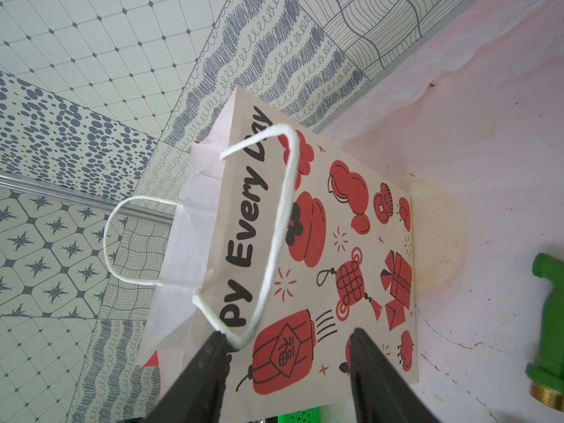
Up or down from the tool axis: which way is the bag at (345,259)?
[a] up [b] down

b

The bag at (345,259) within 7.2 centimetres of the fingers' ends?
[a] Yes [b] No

b

